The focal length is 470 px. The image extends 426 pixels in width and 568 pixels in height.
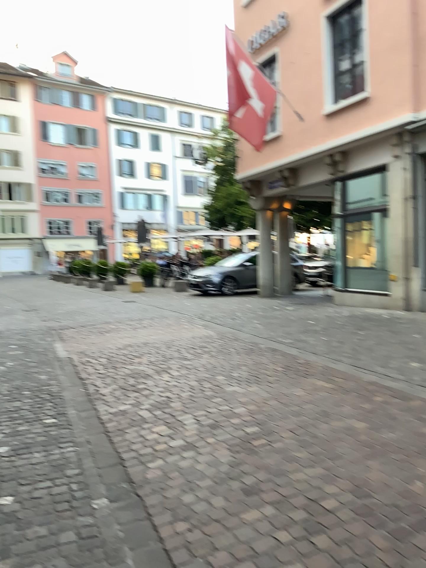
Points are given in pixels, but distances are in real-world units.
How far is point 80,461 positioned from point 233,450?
102 centimetres

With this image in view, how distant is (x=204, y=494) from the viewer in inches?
102

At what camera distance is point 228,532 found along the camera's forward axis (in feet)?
7.29

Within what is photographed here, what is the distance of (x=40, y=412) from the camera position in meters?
4.19

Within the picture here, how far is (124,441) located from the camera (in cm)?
344

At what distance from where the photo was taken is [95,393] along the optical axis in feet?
15.5

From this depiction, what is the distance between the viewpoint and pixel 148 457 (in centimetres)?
314

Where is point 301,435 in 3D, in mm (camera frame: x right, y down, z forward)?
(627, 1099, 3301)

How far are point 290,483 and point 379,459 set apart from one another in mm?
623

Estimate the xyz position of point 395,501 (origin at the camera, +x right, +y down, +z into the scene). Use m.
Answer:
(0.92, 1.13, 2.38)

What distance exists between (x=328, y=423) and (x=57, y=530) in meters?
2.00

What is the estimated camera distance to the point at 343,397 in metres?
4.11

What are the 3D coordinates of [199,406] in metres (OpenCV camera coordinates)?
(-0.11, 1.11, 4.08)

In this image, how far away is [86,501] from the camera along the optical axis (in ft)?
8.57

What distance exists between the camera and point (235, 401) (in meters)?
4.14
